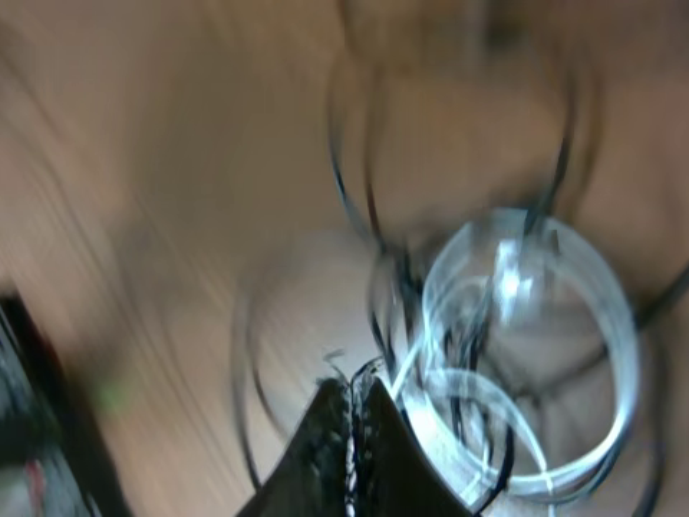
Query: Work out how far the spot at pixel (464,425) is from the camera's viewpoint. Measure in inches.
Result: 9.8
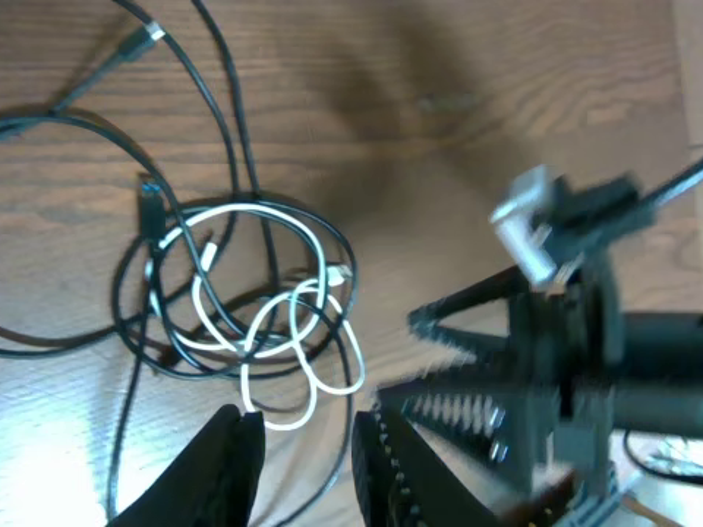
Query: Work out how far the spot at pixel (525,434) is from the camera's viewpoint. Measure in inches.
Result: 7.9
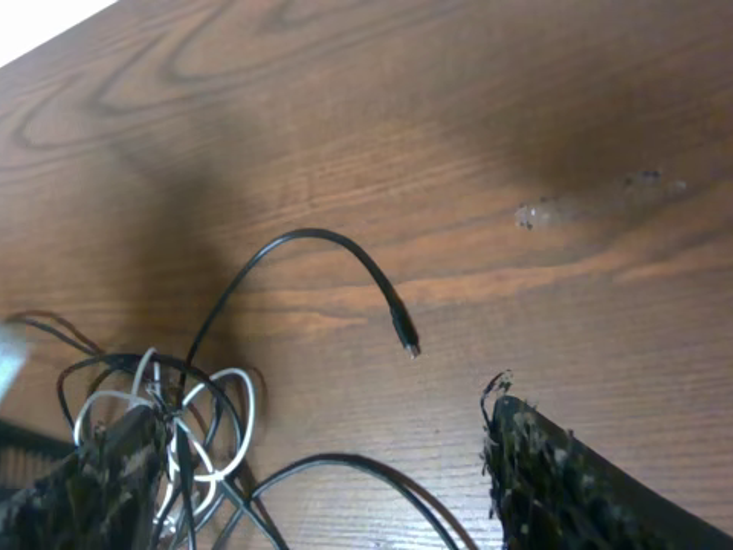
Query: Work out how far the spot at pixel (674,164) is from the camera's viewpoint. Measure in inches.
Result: 10.7
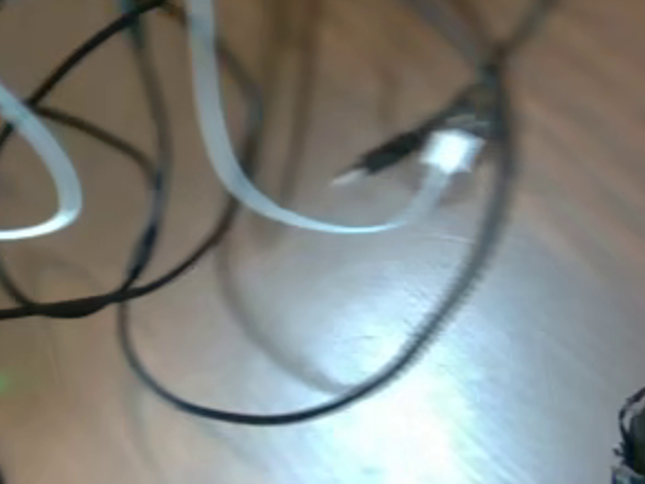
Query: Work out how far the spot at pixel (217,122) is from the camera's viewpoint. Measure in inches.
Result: 14.5
